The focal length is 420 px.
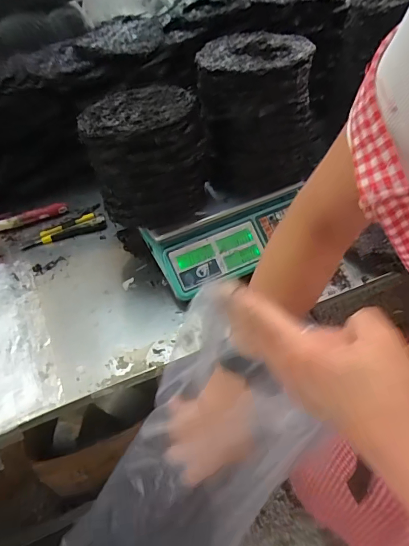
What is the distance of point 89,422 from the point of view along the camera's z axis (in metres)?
1.059

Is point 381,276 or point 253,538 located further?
point 253,538

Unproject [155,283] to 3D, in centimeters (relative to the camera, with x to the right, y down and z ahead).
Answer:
(-9.5, 2.1, 82.5)

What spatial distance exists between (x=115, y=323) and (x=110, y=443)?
441 mm

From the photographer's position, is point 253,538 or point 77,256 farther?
point 253,538

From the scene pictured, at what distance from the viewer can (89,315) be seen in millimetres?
778

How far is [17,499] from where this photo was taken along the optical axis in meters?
1.116

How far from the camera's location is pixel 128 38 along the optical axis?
97.4 cm

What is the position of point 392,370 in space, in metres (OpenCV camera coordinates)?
(0.103, 0.053, 0.230)

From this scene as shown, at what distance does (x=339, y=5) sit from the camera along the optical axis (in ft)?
3.538

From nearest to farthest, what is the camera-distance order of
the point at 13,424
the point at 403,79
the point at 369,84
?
the point at 403,79 < the point at 369,84 < the point at 13,424

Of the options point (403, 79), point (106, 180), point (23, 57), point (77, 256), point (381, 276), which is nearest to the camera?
point (403, 79)

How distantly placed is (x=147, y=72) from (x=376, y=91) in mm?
817

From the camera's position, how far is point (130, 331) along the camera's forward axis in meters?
0.750

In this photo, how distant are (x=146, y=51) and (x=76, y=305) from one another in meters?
0.598

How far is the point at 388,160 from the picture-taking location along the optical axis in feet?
0.860

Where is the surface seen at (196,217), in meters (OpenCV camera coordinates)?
(-0.015, -0.102, 0.775)

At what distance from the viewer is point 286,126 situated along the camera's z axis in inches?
29.26

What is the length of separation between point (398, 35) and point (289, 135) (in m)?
0.516

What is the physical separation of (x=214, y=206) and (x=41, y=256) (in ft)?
1.273

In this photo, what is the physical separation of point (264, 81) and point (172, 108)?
0.509 ft

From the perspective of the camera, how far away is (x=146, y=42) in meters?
0.955

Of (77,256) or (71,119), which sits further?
(71,119)
